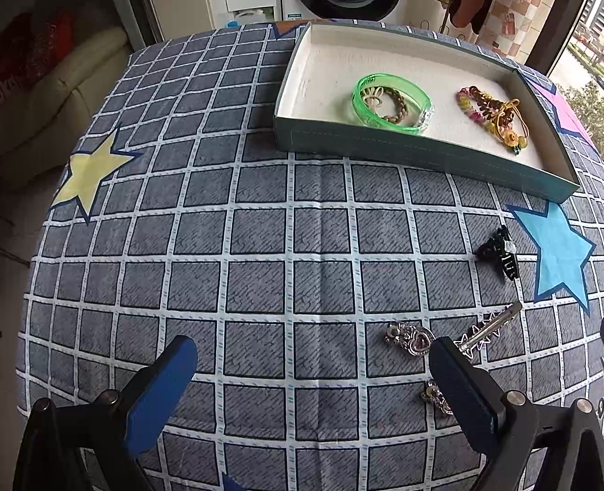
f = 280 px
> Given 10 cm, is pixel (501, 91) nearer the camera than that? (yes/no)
no
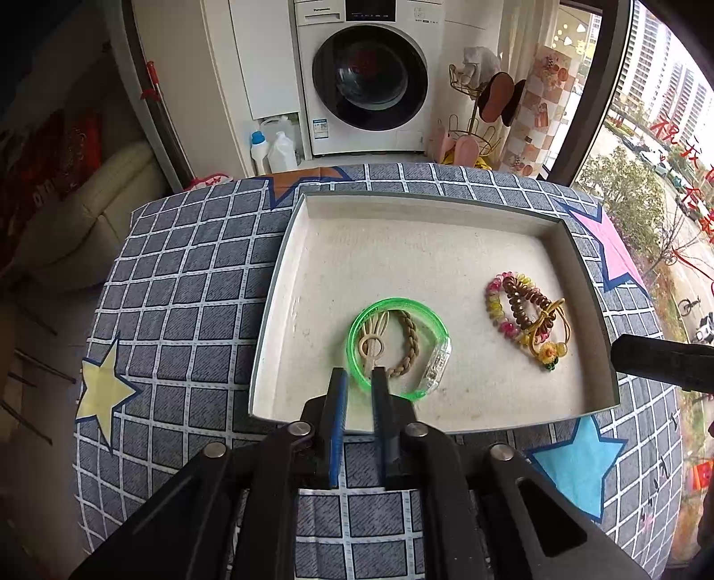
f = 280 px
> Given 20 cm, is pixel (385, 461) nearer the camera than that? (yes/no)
yes
